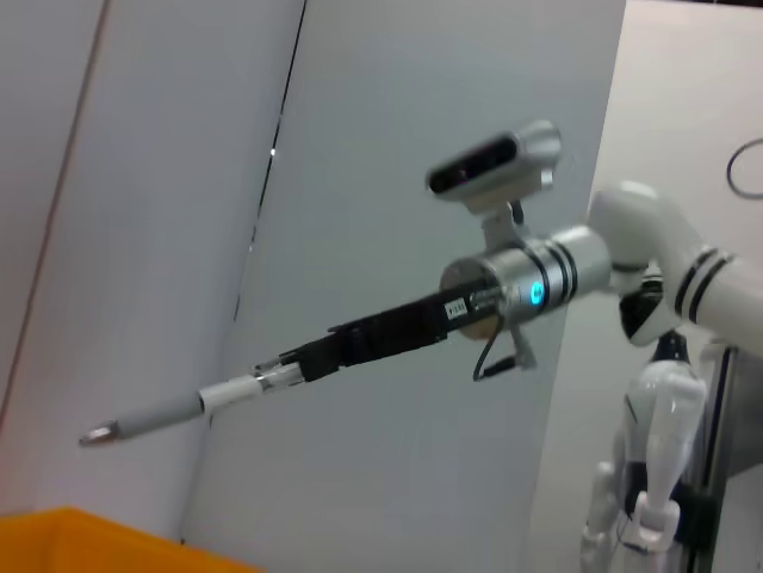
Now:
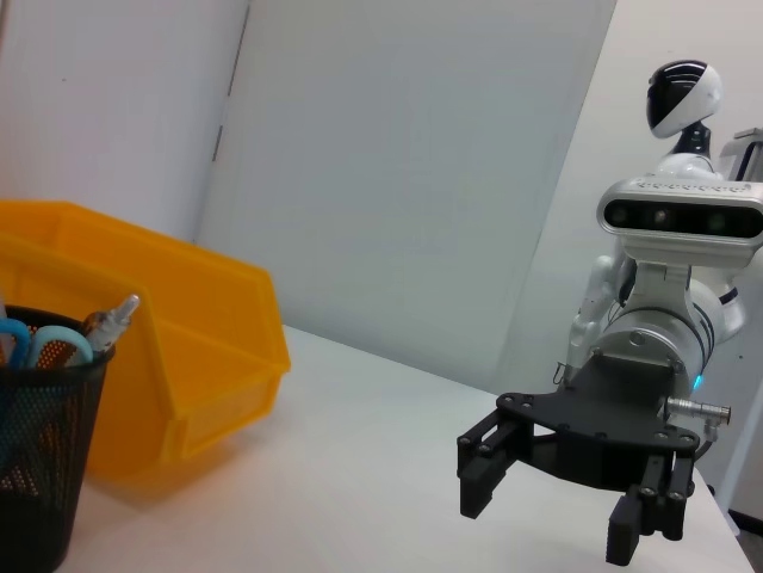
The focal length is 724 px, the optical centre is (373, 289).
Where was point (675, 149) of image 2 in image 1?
[654, 357]
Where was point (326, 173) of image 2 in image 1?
[319, 433]
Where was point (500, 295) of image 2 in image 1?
[502, 550]
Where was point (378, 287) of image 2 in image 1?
[378, 547]
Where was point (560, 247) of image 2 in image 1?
[559, 455]
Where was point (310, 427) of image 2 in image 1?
out of view
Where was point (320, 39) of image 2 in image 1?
[308, 309]
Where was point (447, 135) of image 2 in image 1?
[434, 390]
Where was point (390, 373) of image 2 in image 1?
out of view
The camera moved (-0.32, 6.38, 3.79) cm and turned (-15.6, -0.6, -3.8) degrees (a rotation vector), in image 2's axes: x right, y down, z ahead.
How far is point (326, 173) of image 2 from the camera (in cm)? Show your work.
Same point in image 1: (319, 433)
Lens distortion: small
Without the rotation = (319, 433) rotated by (15.6, 0.6, 3.8) degrees = (325, 230)
Disparity in y = 230 - 173 = 57 px
Pixels from centre = 230 - 289 = -59 px
Depth = (focal length × move down - pixels from centre × move ahead) / disparity = (724 × 6.38 - (-59) × 3.79) / 57 = (4619.12 - (-223.61)) / 57 = 4842.73 / 57 = 85.0 cm
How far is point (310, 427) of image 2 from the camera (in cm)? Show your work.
Same point in image 1: out of view, so can't triangulate
Depth by eye ≈ 57.6 cm
